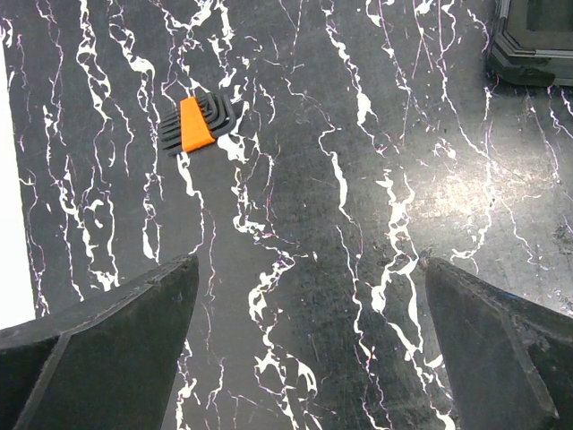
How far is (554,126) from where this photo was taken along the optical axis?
28.0 cm

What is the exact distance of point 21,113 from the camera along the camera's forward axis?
1.511 ft

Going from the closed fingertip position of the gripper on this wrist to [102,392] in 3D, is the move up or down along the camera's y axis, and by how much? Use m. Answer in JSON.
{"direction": "down", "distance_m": 0.020}

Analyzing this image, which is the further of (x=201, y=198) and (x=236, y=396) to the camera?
(x=201, y=198)

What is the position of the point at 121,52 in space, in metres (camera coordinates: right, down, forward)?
(-0.174, -0.173, 0.424)

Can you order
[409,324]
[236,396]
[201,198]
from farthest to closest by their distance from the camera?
[201,198] > [236,396] > [409,324]

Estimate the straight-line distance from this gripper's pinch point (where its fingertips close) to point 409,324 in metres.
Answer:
0.19

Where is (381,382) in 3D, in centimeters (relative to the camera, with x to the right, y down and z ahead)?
(7.6, 13.3, 30.1)

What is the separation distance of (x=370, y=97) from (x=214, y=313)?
23.6 centimetres

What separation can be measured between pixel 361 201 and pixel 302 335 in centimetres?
12.4

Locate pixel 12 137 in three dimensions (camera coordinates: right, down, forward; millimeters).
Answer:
(-313, -89, 466)

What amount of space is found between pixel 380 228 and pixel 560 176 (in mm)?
142

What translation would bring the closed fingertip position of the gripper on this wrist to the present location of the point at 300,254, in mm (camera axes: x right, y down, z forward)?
(3, 15, 186)

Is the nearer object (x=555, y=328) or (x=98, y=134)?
(x=555, y=328)

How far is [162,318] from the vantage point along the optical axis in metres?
0.12

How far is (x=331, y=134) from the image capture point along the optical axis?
1.108 feet

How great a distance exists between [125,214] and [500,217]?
1.127 feet

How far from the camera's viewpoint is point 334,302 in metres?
0.32

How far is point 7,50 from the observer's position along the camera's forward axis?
47.9cm

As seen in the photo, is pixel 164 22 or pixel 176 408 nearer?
pixel 176 408

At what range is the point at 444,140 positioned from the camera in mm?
306

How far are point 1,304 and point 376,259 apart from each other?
38.2 cm

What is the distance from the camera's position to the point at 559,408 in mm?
65

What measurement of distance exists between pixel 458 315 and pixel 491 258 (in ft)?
0.66

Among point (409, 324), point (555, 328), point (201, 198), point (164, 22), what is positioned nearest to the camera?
point (555, 328)

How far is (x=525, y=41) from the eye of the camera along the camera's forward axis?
0.25 metres

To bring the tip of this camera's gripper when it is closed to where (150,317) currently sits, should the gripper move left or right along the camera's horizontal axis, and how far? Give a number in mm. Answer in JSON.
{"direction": "left", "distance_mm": 47}
